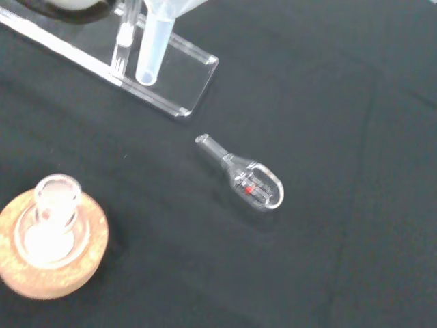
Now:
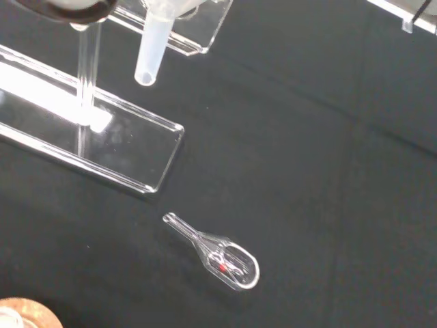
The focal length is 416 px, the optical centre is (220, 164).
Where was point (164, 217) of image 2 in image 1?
[197, 138]
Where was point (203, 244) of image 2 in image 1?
[232, 168]
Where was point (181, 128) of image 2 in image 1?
[215, 61]
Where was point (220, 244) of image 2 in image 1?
[247, 166]
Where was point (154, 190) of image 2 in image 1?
[187, 114]
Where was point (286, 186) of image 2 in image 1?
[312, 126]
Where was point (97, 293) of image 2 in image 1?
[133, 197]
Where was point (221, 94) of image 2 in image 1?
[254, 34]
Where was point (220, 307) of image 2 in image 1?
[245, 223]
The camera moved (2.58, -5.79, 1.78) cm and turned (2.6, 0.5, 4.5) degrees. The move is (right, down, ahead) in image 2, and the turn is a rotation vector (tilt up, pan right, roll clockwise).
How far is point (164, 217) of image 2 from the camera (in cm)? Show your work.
Same point in image 1: (197, 138)
Lens distortion: small
Corrected for the turn = (197, 138) rotated by (-2.6, -0.5, -4.5) degrees = (192, 159)
Parallax in y = 159 - 217 = -58 px
Pixels from centre = 159 - 164 = -5 px
Depth = (focal length × move down - pixels from centre × move ahead) / parallax = (416 × (-5.79) - (-5) × 1.78) / (-58) = (-2408.64 - (-8.9)) / (-58) = -2399.74 / (-58) = 41.4 cm
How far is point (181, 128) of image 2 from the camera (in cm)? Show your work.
Same point in image 1: (215, 61)
Lens distortion: small
Corrected for the turn = (215, 61) rotated by (-2.6, -0.5, -4.5) degrees = (204, 82)
Parallax in y = 82 - 128 = -46 px
Pixels from centre = 82 - 164 = -82 px
Depth = (focal length × move down - pixels from centre × move ahead) / parallax = (416 × (-5.79) - (-82) × 1.78) / (-46) = (-2408.64 - (-145.96)) / (-46) = -2262.68 / (-46) = 49.2 cm
